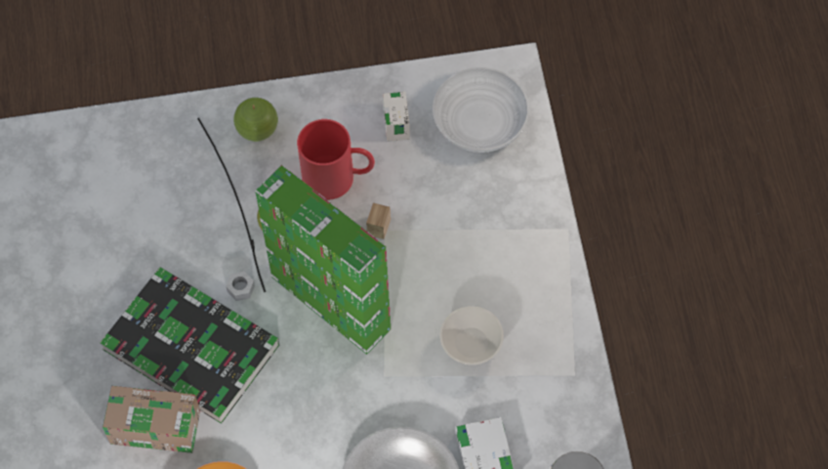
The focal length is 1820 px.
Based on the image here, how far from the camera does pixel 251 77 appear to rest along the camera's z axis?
383.7cm

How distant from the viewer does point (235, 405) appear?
9.108 ft

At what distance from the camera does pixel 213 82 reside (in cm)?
383.3

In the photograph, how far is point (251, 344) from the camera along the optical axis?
279.3 cm

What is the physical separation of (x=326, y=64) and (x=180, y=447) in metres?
1.32

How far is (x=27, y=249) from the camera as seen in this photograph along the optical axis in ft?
9.52

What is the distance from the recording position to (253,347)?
2.79m

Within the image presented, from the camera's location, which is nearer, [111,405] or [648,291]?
[111,405]

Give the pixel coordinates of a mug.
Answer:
(329, 158)

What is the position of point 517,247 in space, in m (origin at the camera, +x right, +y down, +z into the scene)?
(0.166, 0.021, 2.892)

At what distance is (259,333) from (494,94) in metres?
0.58

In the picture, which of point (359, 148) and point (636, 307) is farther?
point (636, 307)

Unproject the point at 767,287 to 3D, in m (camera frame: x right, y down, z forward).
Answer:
(0.701, 0.105, 3.597)

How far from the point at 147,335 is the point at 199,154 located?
34.1cm

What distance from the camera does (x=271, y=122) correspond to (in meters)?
2.95

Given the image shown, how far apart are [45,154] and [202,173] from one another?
263mm

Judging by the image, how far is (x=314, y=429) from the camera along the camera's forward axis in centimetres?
275.6

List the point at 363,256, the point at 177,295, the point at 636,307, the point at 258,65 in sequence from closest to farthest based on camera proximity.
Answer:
1. the point at 363,256
2. the point at 177,295
3. the point at 636,307
4. the point at 258,65

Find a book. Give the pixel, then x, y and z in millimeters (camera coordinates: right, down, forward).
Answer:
(190, 344), at (-343, 169, 2795)
